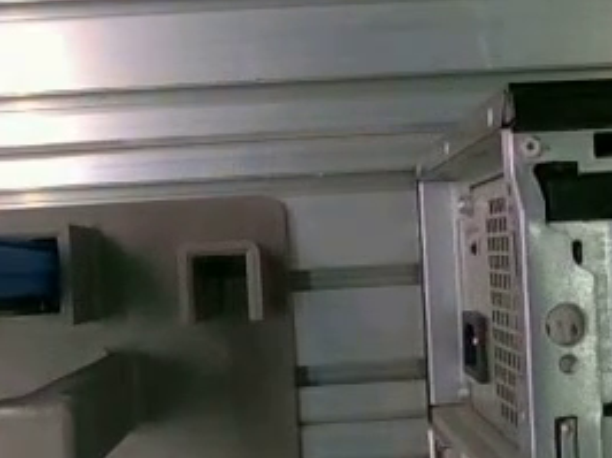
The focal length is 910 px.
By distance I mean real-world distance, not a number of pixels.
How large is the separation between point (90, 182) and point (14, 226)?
3.6 centimetres

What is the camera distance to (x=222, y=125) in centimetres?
38.2

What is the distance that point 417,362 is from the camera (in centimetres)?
37.9

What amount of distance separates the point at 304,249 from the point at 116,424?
107mm

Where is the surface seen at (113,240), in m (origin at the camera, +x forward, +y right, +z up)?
(0.375, -0.079, -0.005)

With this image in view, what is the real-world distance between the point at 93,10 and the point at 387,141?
0.444 feet

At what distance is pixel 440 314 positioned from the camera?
368 millimetres

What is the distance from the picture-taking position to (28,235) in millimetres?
332

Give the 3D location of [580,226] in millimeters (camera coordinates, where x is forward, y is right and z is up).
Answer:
(210, 64, 1)

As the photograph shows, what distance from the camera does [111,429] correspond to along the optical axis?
0.309 meters

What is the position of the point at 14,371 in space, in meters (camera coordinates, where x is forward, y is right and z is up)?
(0.370, -0.118, -0.058)

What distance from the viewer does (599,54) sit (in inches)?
15.12

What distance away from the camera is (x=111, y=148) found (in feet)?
1.251

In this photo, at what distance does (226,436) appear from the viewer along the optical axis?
372mm

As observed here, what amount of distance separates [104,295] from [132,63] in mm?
98

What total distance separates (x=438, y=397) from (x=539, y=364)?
6.45 inches

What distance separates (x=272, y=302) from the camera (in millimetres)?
374

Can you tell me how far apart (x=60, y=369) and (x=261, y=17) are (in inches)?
6.59
